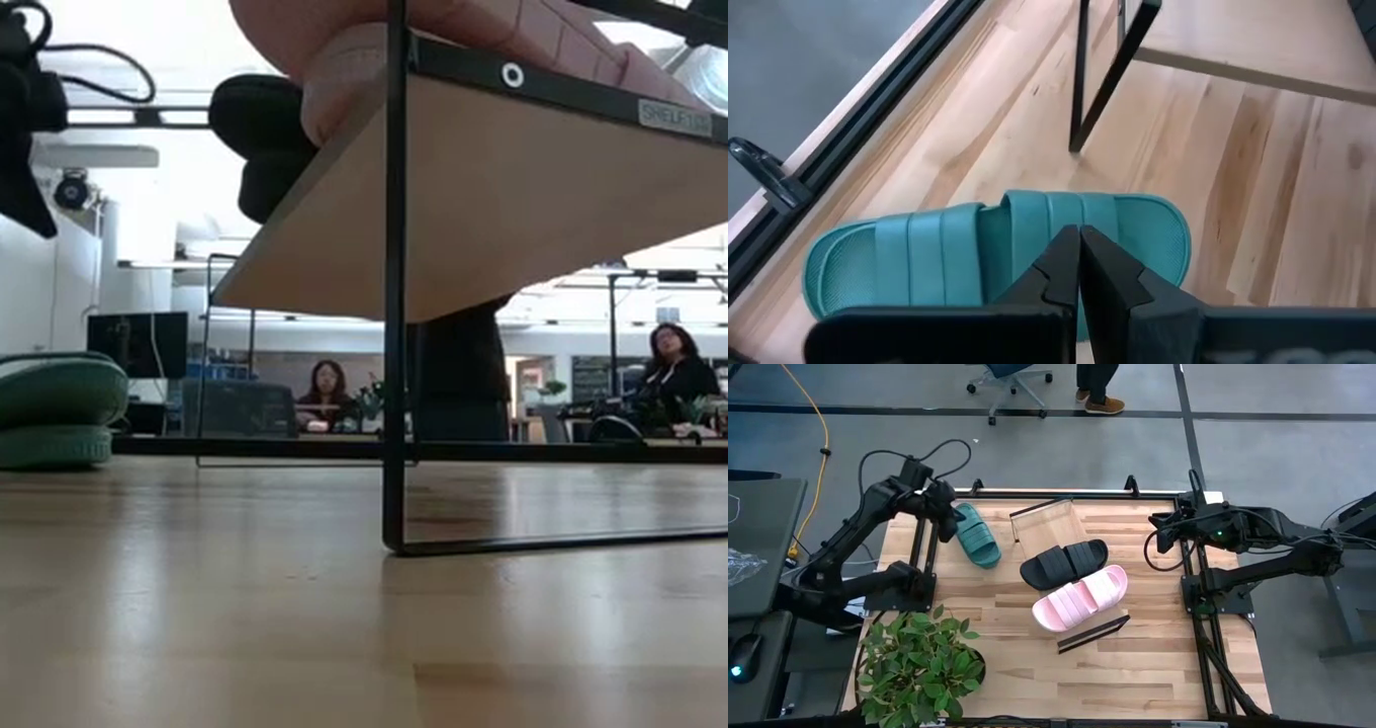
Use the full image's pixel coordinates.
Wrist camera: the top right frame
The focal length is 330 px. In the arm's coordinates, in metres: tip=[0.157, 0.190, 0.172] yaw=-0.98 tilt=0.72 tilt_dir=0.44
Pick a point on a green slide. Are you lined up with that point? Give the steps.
Green slide: pixel (1001, 252)
Going straight down, the gripper lands at: (1037, 282)
Offset right in the picture ≈ -0.031 m
Offset up in the picture ≈ 0.015 m
Picture right, in the arm's axes = (cos(yaw), sin(yaw)) = (cos(-0.98), sin(-0.98)) = (0.557, -0.830)
Picture up, in the arm's axes = (-sin(yaw), cos(yaw)) = (0.830, 0.557)
Move = offset right × picture right + offset up × picture up = -0.031 × (0.557, -0.830) + 0.015 × (0.830, 0.557) = (-0.005, 0.034) m
Goal = tip + move = (0.157, 0.190) + (-0.005, 0.034) = (0.152, 0.224) m
Distance to move = √((-0.005)² + 0.034²) = 0.034 m
Lined up (within 0.02 m)? 0.034 ≥ 0.02, so no
